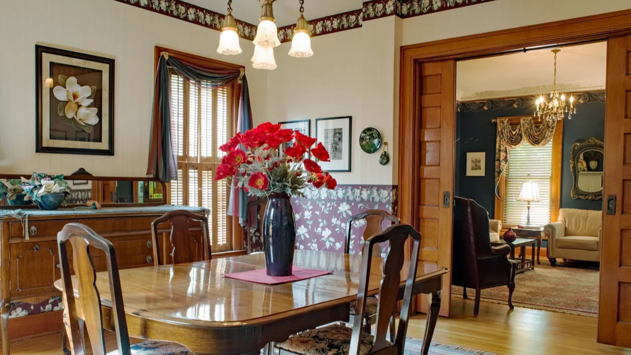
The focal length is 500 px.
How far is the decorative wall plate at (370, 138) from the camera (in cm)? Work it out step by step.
Endpoints: (370, 127), (370, 153)
Real span ≈ 24.9 cm
Span in pixels = 153 - 127 = 26 px
Distance = focal length × real span / span in pixels = 500 × 24.9 / 26 = 478.8 cm
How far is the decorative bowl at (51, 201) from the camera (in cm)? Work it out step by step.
Endpoints: (34, 201), (63, 199)
Real span ≈ 20.9 cm
Span in pixels = √((63 - 34)² + (201 - 199)²) = 29 px
Distance = focal length × real span / span in pixels = 500 × 20.9 / 29 = 360.3 cm
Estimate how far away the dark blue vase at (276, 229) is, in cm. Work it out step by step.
Endpoints: (278, 193), (278, 276)
Real span ≈ 37.9 cm
Span in pixels = 276 - 193 = 83 px
Distance = focal length × real span / span in pixels = 500 × 37.9 / 83 = 228.3 cm
